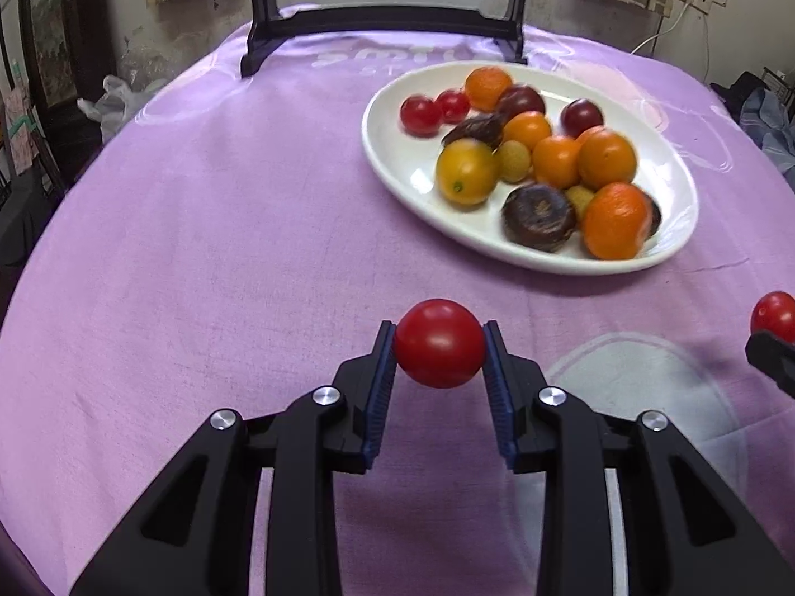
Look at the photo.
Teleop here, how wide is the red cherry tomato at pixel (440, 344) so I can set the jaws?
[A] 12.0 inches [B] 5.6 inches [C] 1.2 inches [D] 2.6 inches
[C]
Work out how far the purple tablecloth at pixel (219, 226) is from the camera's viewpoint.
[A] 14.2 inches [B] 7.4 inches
[B]
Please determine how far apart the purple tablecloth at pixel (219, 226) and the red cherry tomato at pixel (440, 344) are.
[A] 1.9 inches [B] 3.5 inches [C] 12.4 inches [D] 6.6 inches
[D]
